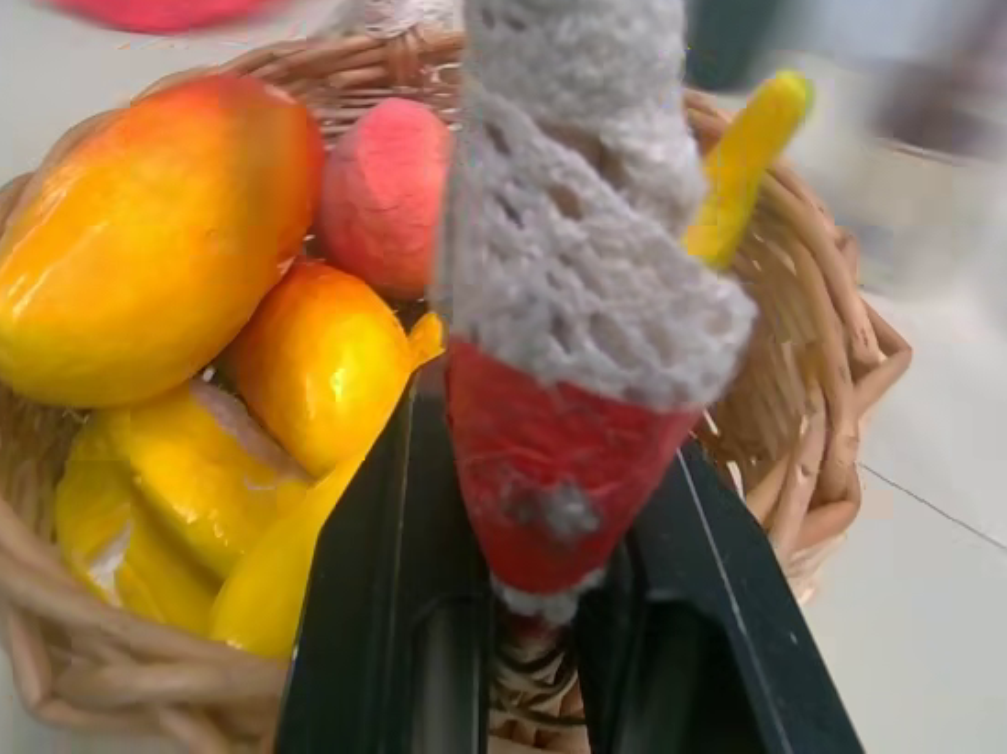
Question: Set the gripper width for the mango: how wide is it in cm? Tell me briefly.
Answer: It's about 5.3cm across.

Question: What's the biggest dimension of the mango in cm? Tell me briefly.
Answer: Roughly 9.4cm.

